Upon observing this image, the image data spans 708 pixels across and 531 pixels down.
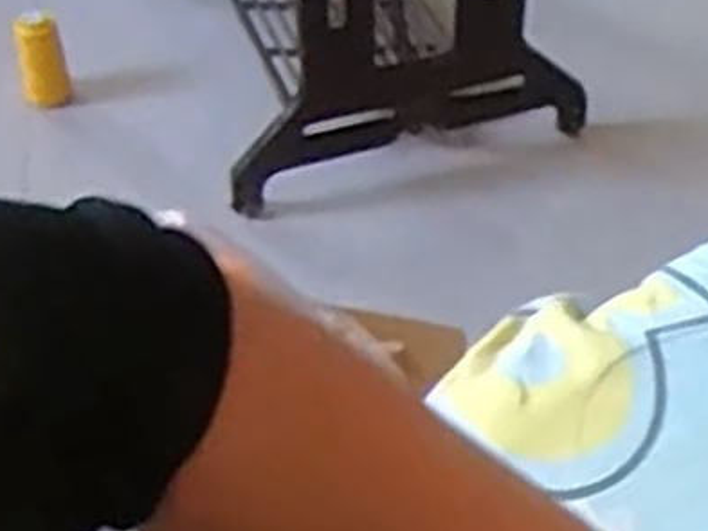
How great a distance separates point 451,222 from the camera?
136.8 cm

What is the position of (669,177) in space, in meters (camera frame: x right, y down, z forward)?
(0.339, -0.095, 1.367)

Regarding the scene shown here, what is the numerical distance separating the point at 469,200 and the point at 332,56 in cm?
23.0

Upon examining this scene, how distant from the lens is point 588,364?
62.0 centimetres

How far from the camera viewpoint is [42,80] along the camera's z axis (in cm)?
143.8

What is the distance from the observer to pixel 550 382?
0.612 meters

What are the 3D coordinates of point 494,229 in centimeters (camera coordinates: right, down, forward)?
(15.0, -3.9, 136.5)

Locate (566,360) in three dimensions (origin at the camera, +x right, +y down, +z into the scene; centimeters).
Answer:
(10.3, 4.6, 62.5)

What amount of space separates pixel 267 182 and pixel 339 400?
96.4 cm

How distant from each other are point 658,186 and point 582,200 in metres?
0.084

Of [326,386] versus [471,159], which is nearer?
[326,386]

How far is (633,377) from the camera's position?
60.8cm

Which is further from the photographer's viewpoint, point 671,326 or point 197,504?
point 671,326

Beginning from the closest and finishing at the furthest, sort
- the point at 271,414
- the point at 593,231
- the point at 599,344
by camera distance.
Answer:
the point at 271,414 → the point at 599,344 → the point at 593,231

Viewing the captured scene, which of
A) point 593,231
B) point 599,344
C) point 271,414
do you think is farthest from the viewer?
point 593,231

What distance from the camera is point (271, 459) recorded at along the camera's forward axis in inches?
15.32

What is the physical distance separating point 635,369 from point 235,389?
288 mm

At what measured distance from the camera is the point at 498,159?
1.372m

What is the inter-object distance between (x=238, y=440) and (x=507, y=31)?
0.955 meters

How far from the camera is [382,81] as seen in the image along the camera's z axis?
1285mm

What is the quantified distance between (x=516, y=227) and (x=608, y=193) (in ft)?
0.345

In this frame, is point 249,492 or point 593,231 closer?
point 249,492

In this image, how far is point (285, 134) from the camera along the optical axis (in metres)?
1.308
